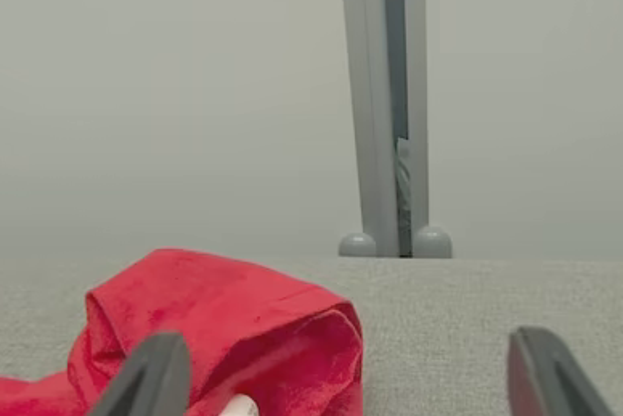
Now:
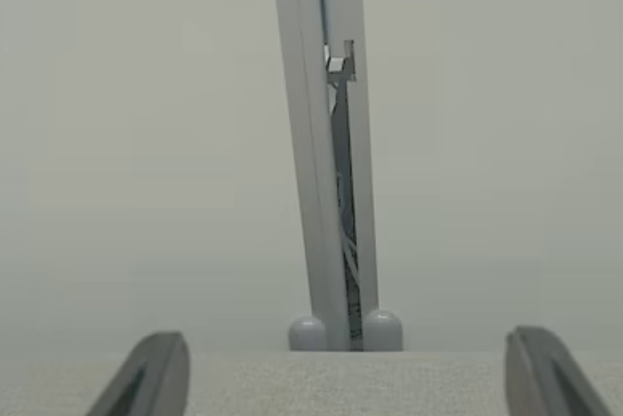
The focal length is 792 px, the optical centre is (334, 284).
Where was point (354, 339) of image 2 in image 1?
[403, 252]
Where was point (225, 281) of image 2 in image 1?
[276, 196]
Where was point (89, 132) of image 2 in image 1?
[143, 42]
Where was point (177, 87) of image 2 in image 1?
out of view
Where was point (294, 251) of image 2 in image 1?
[346, 166]
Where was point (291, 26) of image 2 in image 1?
out of view
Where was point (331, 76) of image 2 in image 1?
out of view
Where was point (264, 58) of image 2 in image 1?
out of view
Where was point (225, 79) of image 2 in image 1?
out of view
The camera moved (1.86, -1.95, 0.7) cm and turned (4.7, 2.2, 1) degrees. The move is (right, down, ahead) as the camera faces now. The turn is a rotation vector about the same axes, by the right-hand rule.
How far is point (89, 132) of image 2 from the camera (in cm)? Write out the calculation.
Same point in image 1: (143, 42)
Lens distortion: small
With the camera's turn undone = (143, 42) rotated by (-4.7, -2.2, -1) degrees = (111, 113)
Shift in x = 111 - 89 = 22 px
Pixels from centre = 111 - 334 = -223 px
Depth = (focal length × move right - pixels from centre × move ahead) / shift = (792 × 1.86 - (-223) × 0.7) / 22 = (1473.12 - (-156.1)) / 22 = 1629.22 / 22 = 74.1 cm
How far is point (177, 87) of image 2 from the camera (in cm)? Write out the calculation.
Same point in image 1: out of view, so can't triangulate
Depth ≈ 70.6 cm
